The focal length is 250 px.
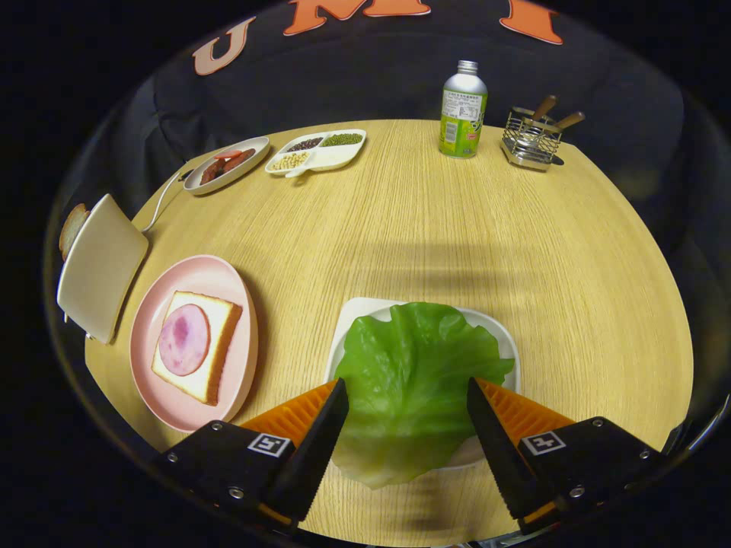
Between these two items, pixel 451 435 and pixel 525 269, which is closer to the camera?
pixel 451 435

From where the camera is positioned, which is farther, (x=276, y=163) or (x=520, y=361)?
(x=276, y=163)

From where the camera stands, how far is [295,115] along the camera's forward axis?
58.8 cm

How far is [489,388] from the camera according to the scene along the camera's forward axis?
0.370 ft

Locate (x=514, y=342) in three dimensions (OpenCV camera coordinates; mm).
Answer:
(109, 58, 155)

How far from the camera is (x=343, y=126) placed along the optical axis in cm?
46.7

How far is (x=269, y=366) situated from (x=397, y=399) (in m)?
0.117

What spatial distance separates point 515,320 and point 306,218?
25.4 cm

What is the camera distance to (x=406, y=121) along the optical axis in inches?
16.72

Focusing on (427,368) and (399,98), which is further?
(399,98)

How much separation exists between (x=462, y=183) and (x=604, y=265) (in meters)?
0.211

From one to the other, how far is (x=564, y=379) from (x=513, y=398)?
96mm

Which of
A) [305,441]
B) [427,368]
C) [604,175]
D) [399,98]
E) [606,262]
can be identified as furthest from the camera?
[399,98]

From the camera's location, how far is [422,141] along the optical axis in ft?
1.176

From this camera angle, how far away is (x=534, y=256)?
207 mm

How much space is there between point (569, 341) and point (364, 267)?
0.667 ft

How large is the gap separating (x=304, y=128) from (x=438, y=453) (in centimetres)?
70.7

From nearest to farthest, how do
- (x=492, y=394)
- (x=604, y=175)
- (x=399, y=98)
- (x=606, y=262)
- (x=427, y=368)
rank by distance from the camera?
(x=492, y=394) → (x=427, y=368) → (x=606, y=262) → (x=604, y=175) → (x=399, y=98)

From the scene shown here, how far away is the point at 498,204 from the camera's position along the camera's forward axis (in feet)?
0.832

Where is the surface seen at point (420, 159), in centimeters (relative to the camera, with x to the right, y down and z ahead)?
(7.4, -19.5, 32.8)

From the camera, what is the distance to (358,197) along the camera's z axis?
11.64 inches

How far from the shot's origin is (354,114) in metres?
0.553

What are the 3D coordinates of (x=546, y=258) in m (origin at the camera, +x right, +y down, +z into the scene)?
(0.180, -0.020, 0.204)
